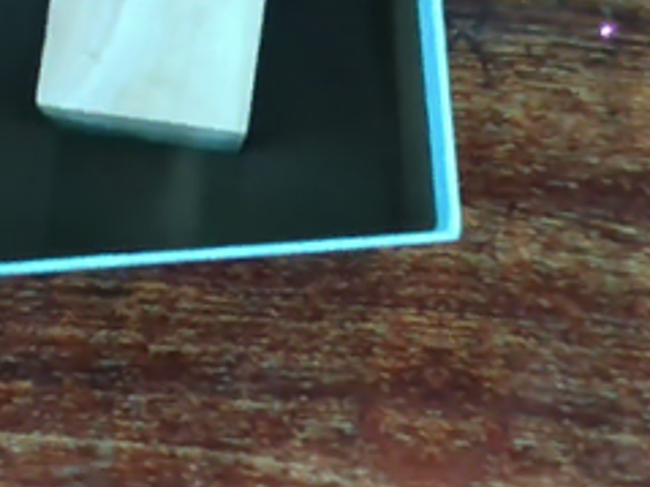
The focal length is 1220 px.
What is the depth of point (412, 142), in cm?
37.3
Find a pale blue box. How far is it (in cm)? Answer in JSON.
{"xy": [431, 53], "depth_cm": 34.1}
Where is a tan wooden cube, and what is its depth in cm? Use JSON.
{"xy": [156, 23], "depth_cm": 34.2}
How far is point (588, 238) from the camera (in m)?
0.400
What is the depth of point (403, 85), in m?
0.380
